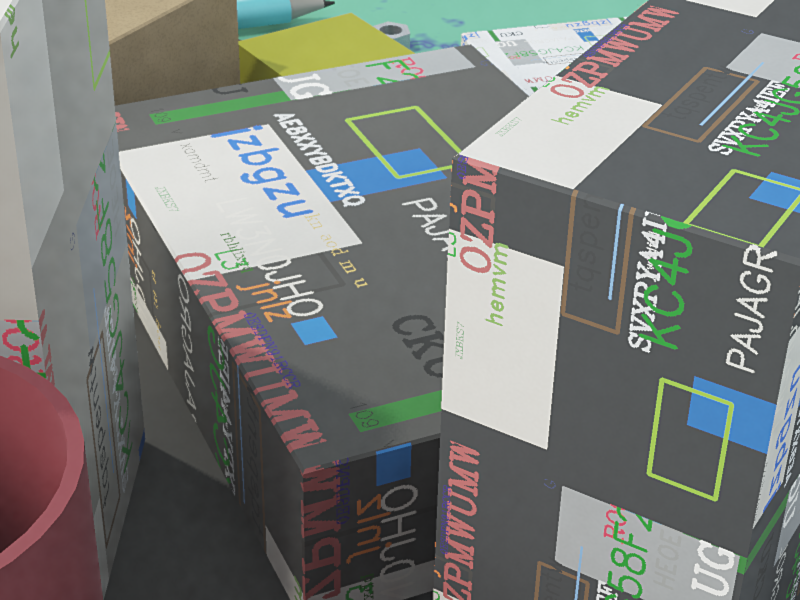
Given the surface at <418, 226> and the surface at <128, 5>, the farther one from the lens is the surface at <128, 5>.
The depth of the surface at <73, 595> is 0.28 meters.
The surface at <183, 598> has a depth from the camera of 0.41 meters.
The surface at <775, 359> sits 0.25 meters from the camera.
The photo places the surface at <46, 564> at a depth of 0.27 meters.
